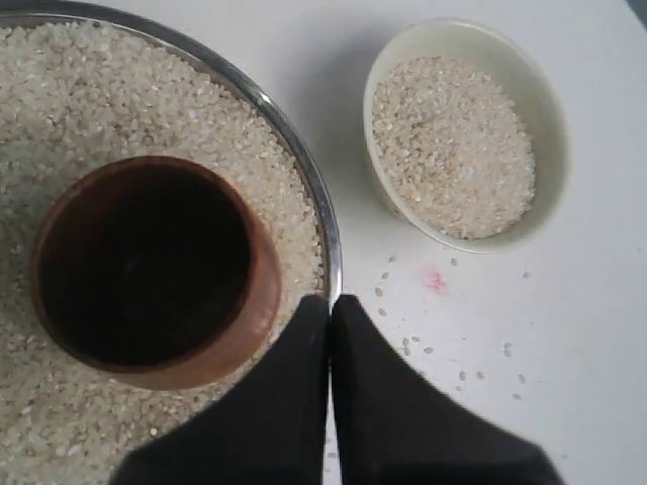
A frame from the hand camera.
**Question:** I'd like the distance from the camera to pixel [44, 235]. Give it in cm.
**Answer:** 15.1

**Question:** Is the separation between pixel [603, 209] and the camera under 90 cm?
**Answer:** yep

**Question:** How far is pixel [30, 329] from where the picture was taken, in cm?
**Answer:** 19.5

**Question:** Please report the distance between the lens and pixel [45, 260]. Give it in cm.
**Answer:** 15.1

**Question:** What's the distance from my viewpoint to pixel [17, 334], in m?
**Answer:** 0.192

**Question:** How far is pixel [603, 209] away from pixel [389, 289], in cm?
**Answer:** 17.9

